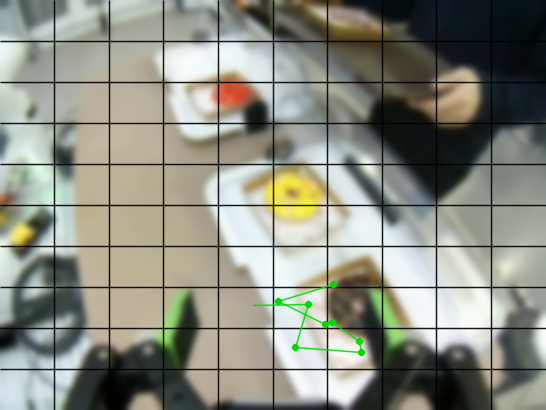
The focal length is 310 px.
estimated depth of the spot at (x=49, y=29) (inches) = 106.7
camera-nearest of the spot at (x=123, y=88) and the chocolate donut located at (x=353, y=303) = chocolate donut located at (x=353, y=303)
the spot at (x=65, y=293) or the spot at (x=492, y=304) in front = spot at (x=492, y=304)
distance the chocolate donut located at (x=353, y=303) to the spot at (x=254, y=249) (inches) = 6.8
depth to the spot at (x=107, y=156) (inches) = 23.1
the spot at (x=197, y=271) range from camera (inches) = 18.0
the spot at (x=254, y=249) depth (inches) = 18.8
